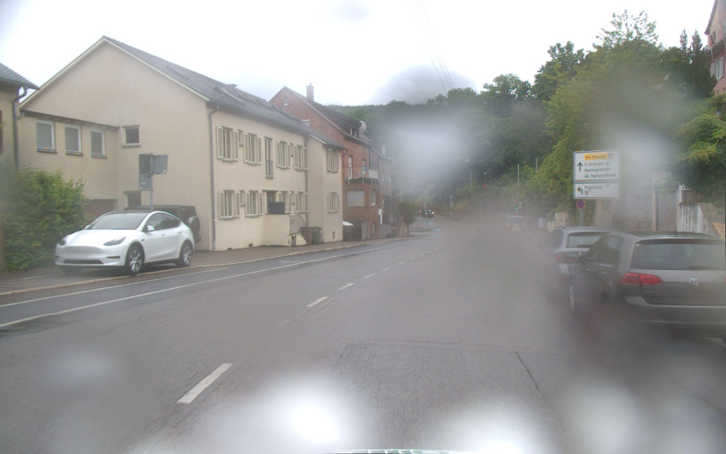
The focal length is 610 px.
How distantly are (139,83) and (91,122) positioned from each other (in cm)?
300

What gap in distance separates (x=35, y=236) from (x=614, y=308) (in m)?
14.8

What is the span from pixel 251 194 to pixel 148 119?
6.38 metres

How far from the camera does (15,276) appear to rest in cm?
1474

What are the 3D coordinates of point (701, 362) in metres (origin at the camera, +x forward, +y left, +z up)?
(6.89, -3.76, -1.50)

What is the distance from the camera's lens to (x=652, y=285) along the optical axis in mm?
7469

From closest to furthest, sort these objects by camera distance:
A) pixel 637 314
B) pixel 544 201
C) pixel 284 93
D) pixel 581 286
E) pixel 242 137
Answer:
pixel 637 314 → pixel 581 286 → pixel 242 137 → pixel 284 93 → pixel 544 201

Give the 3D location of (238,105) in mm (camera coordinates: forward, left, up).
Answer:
(30384, 6476, 5590)

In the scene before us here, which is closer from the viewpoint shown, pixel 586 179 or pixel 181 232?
pixel 181 232

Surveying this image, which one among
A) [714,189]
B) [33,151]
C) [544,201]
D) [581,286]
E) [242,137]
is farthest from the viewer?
[544,201]

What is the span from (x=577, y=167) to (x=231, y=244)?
53.6 feet

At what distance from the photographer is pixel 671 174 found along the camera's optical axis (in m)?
18.5

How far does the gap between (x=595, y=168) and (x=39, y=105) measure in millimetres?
25290

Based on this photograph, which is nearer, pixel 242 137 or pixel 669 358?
pixel 669 358

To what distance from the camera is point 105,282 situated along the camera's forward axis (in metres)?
13.8

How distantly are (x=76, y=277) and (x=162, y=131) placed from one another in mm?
14430

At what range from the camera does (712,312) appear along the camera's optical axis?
723 centimetres

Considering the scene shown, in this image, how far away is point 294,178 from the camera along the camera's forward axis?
3832 cm

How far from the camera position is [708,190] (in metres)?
17.3

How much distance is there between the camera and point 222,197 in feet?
93.1

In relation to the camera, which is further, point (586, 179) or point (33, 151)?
point (586, 179)

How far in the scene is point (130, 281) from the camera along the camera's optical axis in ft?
47.6

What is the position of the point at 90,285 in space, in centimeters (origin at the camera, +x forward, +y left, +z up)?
(1330, 607, -129)
